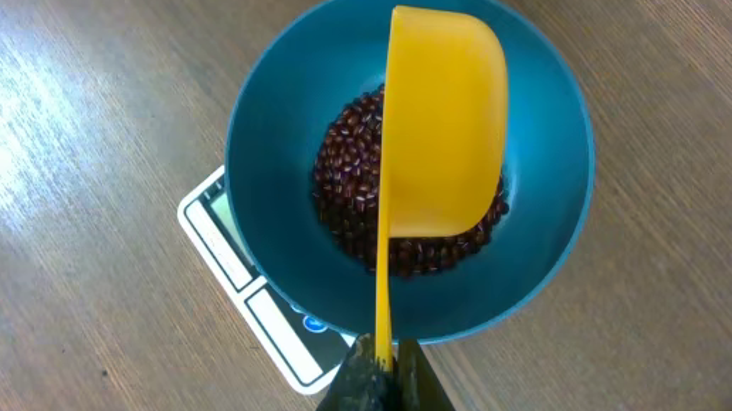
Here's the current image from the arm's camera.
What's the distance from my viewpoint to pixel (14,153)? Maybe 35.3 cm.
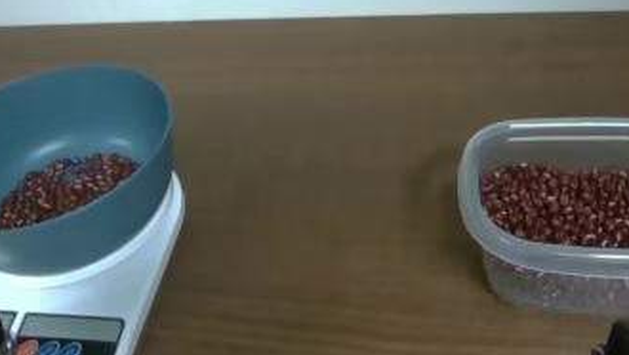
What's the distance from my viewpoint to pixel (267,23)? Maybe 69.6 cm.
